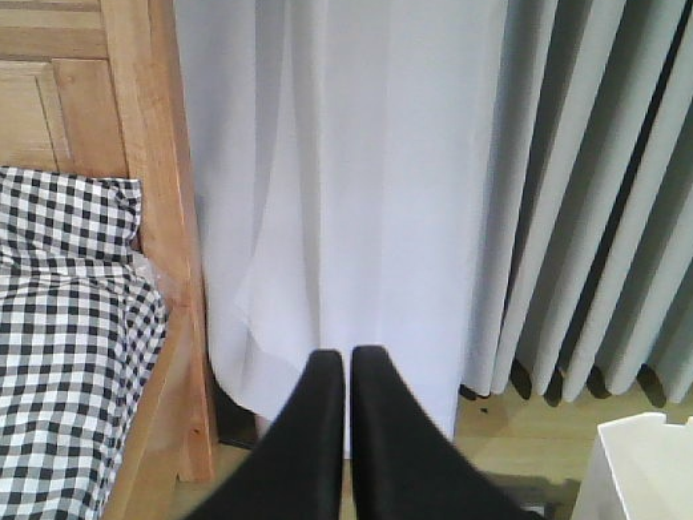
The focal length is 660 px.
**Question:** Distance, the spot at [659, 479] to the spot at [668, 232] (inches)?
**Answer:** 19.5

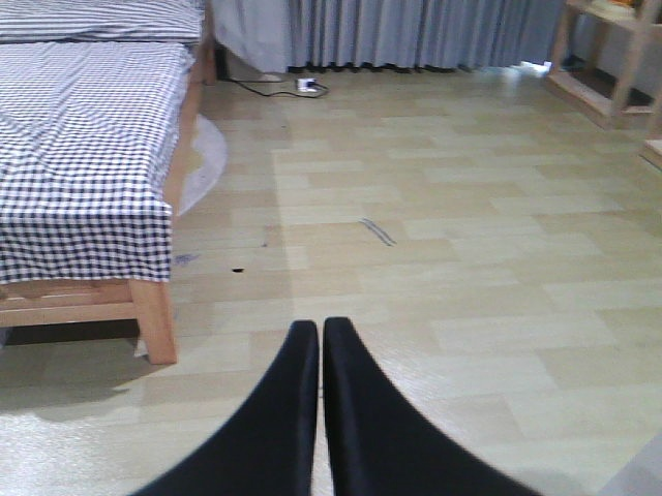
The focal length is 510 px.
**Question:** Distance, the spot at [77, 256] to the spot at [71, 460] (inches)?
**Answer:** 15.8

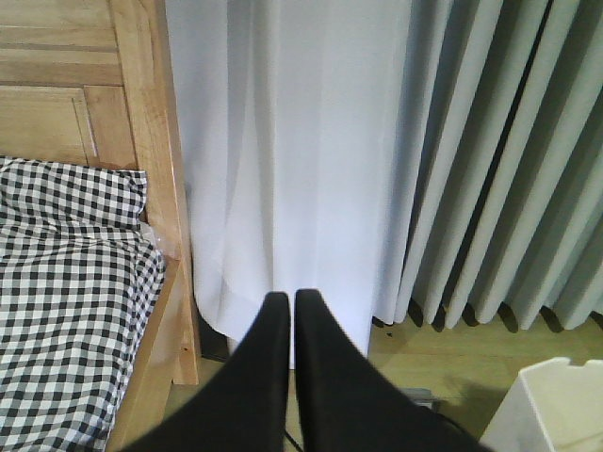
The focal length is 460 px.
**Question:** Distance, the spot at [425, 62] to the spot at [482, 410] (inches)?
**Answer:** 32.7

